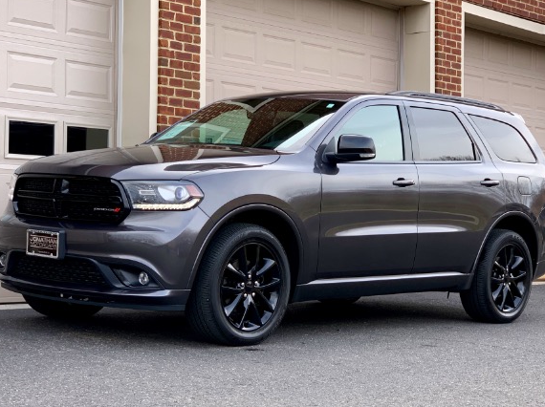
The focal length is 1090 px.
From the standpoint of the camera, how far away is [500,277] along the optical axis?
8.76 m

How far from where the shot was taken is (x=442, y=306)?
32.9ft

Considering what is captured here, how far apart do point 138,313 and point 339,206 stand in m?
2.02

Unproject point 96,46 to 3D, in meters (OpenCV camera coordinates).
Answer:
(-1.68, -1.50, 10.38)

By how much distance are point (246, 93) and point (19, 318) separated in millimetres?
4805

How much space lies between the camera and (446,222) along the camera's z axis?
26.6 feet

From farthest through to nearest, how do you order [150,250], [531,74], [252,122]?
1. [531,74]
2. [252,122]
3. [150,250]

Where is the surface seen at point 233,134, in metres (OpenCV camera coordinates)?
(-0.27, -0.48, 7.60)

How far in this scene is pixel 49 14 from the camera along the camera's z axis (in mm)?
9997

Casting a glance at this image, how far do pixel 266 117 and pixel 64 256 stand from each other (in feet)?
6.37

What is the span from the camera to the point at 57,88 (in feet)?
33.0

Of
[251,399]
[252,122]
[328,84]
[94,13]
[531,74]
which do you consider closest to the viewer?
[251,399]

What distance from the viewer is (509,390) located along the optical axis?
5689mm

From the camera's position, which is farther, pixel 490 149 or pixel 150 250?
pixel 490 149

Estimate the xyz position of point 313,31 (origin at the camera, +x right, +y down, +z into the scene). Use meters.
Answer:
(0.47, -2.00, 12.62)

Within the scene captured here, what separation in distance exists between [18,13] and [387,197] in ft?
13.5

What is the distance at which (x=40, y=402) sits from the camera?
16.0 feet

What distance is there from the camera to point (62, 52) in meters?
10.1

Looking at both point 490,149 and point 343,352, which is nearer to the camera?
point 343,352

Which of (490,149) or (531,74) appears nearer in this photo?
(490,149)

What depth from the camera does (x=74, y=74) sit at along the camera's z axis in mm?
10191

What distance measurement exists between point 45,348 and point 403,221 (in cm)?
276

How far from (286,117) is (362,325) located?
179cm
